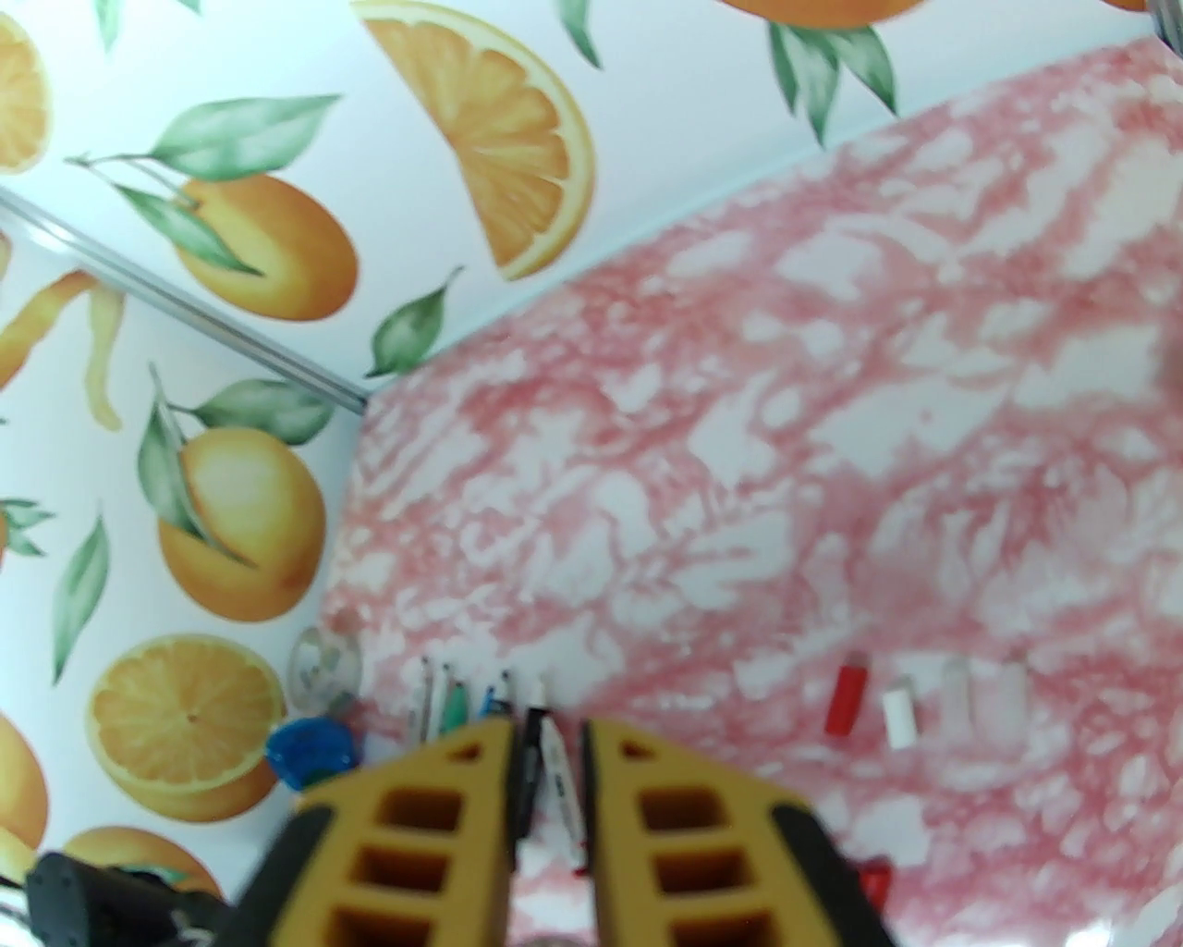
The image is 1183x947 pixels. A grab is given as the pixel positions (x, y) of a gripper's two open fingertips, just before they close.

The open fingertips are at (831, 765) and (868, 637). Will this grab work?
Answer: Yes

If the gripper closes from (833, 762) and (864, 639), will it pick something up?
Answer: Yes

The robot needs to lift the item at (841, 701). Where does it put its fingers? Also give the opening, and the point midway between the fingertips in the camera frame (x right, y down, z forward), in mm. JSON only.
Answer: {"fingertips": [[833, 769], [862, 633]], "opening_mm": 76, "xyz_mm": [156, 135, 278]}

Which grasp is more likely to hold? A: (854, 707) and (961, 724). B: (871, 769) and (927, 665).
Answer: B

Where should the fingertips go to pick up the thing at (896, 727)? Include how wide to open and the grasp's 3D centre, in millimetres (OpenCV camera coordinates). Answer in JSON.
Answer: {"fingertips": [[872, 728], [934, 707]], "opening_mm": 36, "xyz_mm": [177, 138, 252]}

